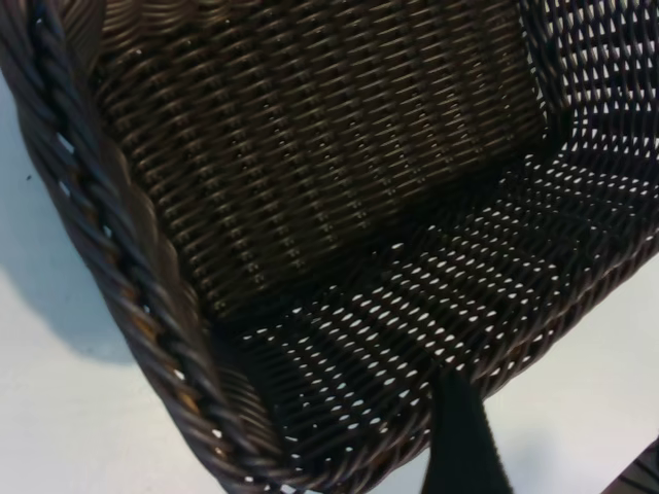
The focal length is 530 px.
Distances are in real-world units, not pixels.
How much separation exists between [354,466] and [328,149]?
17.1 centimetres

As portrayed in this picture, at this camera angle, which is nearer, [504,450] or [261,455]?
[261,455]

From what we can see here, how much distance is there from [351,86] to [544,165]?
149 mm

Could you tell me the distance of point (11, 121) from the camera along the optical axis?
0.23 metres

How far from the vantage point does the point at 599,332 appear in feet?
1.60

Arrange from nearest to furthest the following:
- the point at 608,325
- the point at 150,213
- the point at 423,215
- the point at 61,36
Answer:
the point at 61,36
the point at 150,213
the point at 423,215
the point at 608,325

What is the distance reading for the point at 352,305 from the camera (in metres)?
0.30

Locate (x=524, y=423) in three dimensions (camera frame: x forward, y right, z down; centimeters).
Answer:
(45.4, 15.8, 15.9)

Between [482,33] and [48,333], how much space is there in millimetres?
304

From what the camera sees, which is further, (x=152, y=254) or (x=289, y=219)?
(x=289, y=219)

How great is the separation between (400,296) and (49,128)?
0.19 meters

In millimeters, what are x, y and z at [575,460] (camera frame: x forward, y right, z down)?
(505, 223, 212)

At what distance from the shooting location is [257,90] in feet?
0.92

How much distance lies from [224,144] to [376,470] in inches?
6.77

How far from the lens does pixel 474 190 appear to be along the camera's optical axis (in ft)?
1.18

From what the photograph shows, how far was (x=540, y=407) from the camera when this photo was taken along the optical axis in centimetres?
46.1

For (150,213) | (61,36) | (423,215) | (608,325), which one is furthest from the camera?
(608,325)

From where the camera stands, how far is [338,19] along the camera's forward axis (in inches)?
11.68

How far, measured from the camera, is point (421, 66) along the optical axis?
0.33 m

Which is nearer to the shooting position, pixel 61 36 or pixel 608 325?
pixel 61 36

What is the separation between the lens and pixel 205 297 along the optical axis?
0.28 metres

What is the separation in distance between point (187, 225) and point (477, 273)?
0.514ft

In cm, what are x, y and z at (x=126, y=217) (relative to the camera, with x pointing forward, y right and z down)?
(17.1, -6.7, -0.6)
